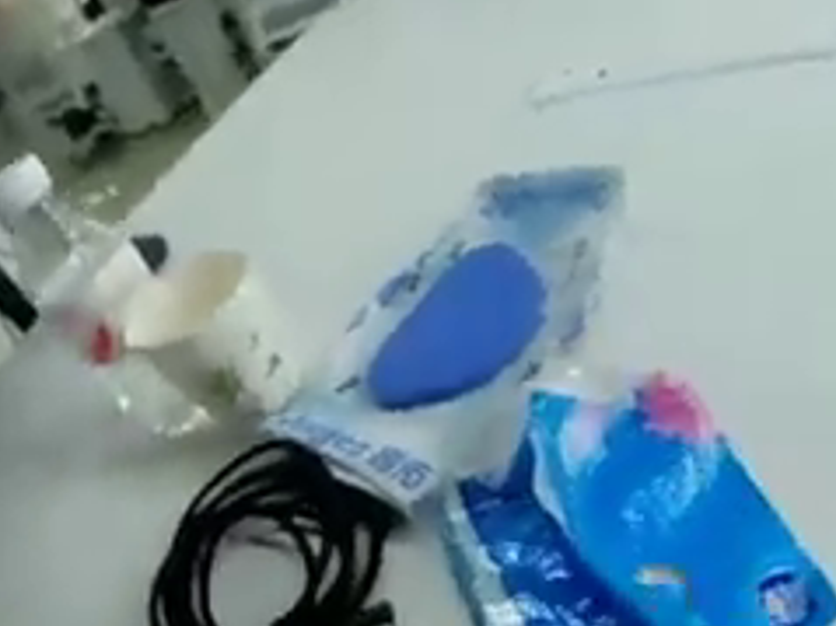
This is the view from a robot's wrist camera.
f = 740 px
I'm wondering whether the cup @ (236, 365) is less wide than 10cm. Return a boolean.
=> True
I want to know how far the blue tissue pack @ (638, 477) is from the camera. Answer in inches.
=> About 9.6in.
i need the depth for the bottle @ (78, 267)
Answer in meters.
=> About 0.356m.
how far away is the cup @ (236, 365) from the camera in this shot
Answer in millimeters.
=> About 353mm.
